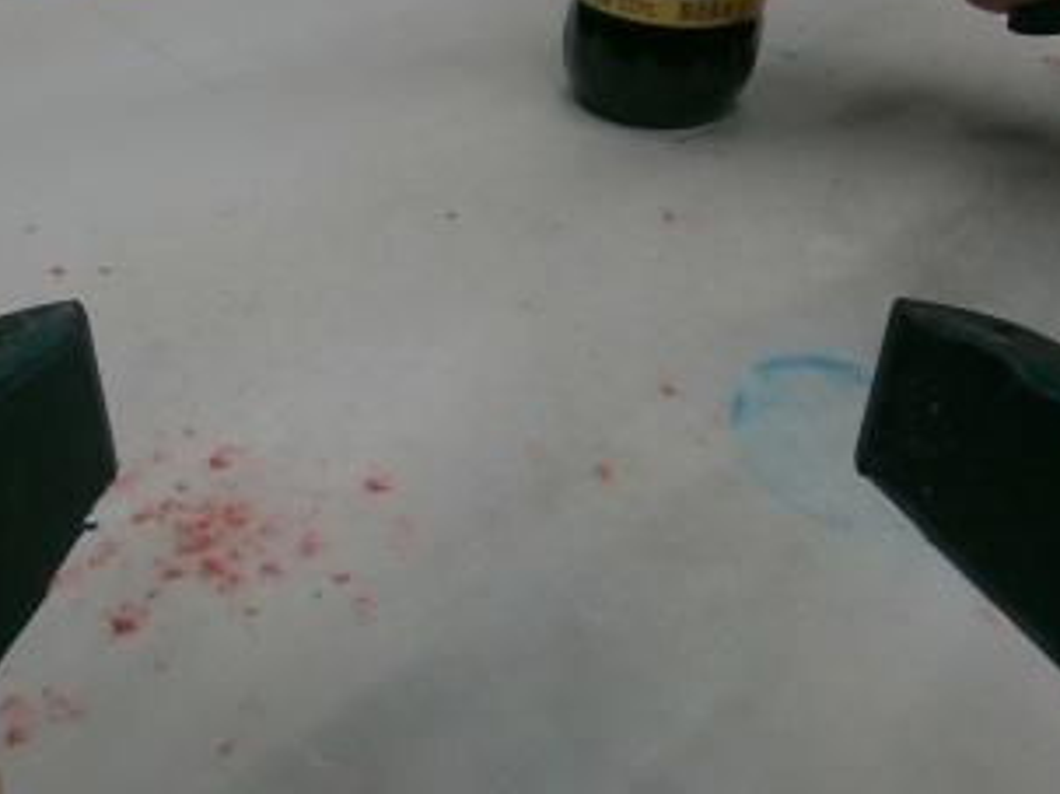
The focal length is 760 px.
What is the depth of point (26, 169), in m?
0.230
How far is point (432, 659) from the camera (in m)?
0.122
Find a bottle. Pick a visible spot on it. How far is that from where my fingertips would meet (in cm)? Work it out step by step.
Where the fingertips would meet: at (513, 415), depth: about 11.2 cm
Bottle: at (666, 36), depth: about 23.1 cm
Forward = object depth - fingertip depth = 23.1 - 11.2 = 11.9 cm
Right of the fingertips: about 5.7 cm
Down from the fingertips: about -11.1 cm
Total distance = sqrt(forward^2 + right^2 + down^2) = sqrt(11.9^2 + 5.7^2 + (-11.1)^2) = 17.2 cm
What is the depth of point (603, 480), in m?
0.149
